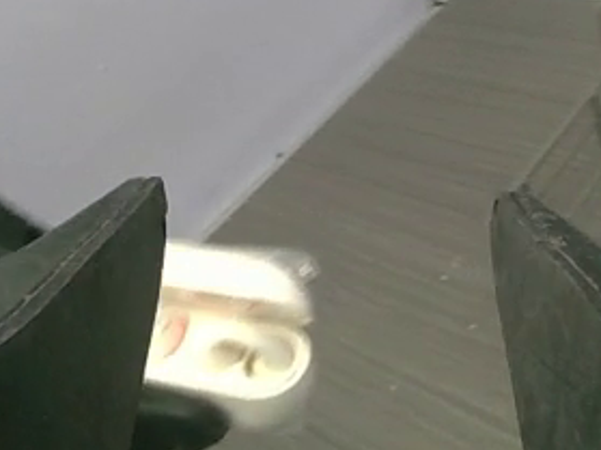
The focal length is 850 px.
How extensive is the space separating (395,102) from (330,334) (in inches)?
11.29

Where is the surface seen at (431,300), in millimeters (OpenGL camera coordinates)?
(100, -56, -652)

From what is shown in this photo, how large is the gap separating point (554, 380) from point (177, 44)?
74.1 centimetres

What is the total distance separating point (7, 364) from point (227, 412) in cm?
13.8

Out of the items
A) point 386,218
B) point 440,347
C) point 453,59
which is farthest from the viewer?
point 453,59

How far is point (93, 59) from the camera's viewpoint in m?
0.755

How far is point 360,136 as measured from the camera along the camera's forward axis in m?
0.830

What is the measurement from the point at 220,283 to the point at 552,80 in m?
0.634

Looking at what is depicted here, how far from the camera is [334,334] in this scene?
2.182 feet

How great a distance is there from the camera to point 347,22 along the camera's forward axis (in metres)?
0.949

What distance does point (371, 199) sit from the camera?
75.9cm

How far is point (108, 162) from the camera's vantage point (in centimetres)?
80.0

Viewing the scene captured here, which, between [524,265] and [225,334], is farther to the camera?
[225,334]

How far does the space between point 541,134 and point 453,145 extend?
3.19 inches

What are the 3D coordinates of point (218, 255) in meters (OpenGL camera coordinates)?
(-0.021, -0.007, -0.225)

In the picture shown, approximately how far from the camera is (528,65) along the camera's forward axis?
0.812m

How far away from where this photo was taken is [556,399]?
109 mm

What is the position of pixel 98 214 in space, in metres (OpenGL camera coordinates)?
(-0.030, 0.002, -0.128)

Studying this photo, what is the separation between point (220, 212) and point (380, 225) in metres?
0.180

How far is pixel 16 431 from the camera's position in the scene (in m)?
0.089

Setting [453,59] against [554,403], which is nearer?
[554,403]

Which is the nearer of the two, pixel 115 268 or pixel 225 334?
pixel 115 268

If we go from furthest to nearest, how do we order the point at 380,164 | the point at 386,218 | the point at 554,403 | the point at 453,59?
the point at 453,59 > the point at 380,164 > the point at 386,218 > the point at 554,403
